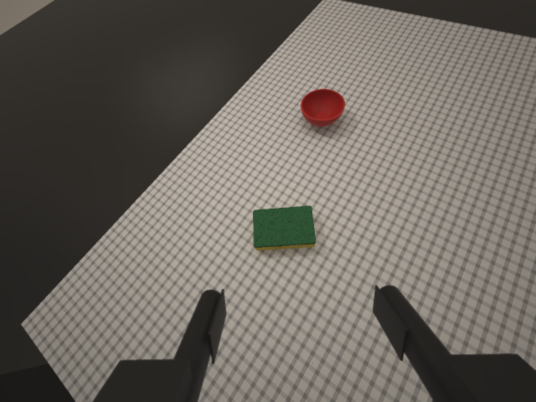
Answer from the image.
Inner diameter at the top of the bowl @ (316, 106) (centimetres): 8
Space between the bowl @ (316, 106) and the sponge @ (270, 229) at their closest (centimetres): 18
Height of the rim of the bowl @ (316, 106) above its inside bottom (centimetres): 4
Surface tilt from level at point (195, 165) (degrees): 0
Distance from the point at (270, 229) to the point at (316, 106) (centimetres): 31
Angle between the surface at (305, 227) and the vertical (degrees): 90
